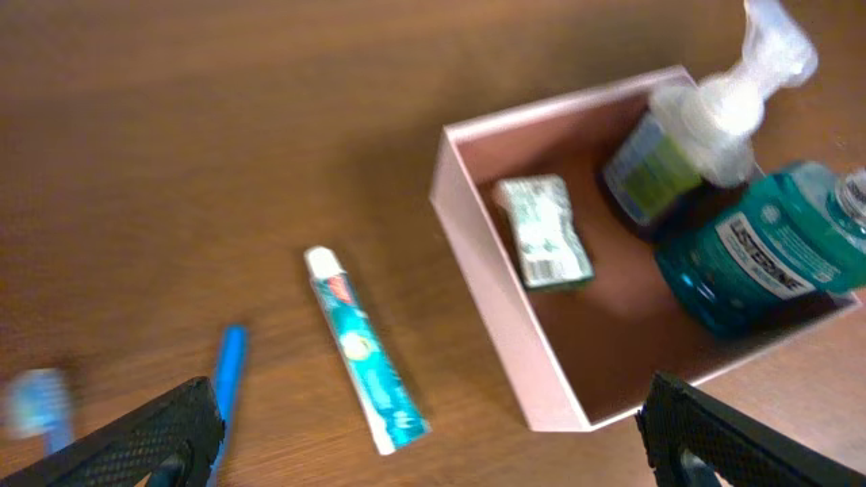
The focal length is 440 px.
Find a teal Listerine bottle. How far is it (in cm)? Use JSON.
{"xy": [780, 249], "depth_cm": 25.2}
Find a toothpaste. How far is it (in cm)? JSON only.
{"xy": [398, 425], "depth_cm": 28.0}
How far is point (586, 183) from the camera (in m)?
0.382
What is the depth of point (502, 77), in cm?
42.3
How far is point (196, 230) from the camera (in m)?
0.334
